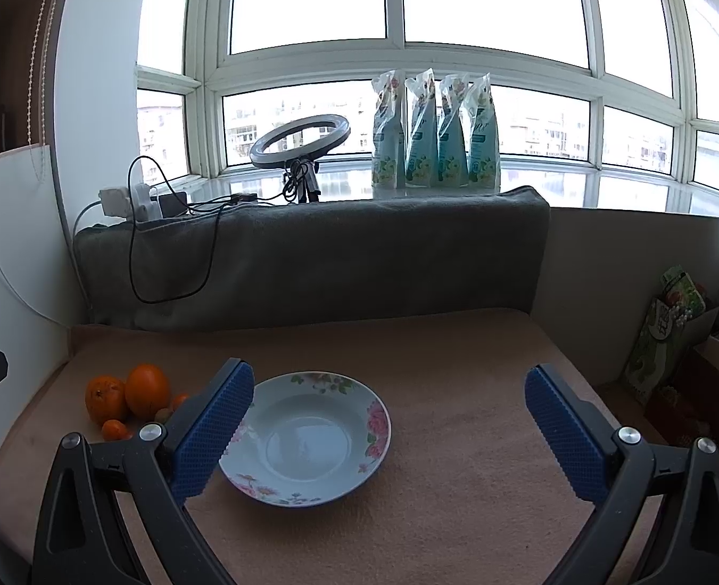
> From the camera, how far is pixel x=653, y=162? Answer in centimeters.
106.8
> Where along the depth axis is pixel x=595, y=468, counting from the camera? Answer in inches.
2.2
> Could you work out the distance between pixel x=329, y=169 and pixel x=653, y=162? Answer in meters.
1.623
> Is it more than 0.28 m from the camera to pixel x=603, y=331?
Yes.
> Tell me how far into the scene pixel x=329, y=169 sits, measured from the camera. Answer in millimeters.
1043
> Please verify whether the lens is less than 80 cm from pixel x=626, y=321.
Yes.
